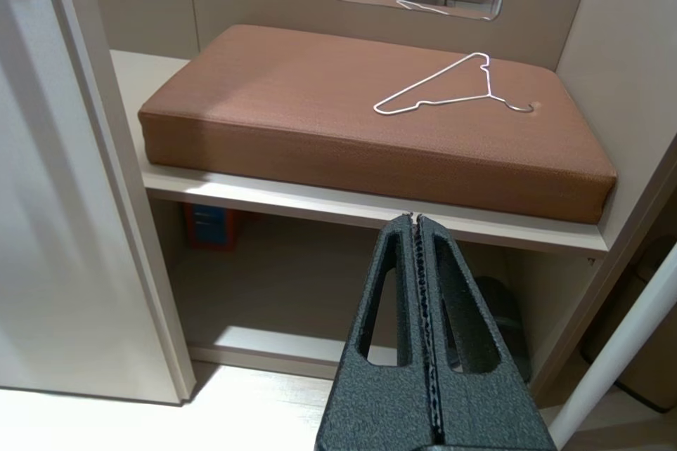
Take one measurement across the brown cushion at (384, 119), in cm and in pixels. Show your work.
Physical size ≈ 66.1 cm
Endpoints: (160, 88), (602, 149)
Size in the image = sqrt((602 - 160)^2 + (149 - 88)^2) = 446 px
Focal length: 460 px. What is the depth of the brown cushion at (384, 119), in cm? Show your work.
Distance = focal length * physical size / size in the image = 460 * 66.1 / 446 = 68.2 cm
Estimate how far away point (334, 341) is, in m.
0.917
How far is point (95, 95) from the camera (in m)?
0.470
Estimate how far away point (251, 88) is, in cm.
69.6
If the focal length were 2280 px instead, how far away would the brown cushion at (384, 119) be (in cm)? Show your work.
Distance = focal length * physical size / size in the image = 2280 * 66.1 / 446 = 337.9 cm
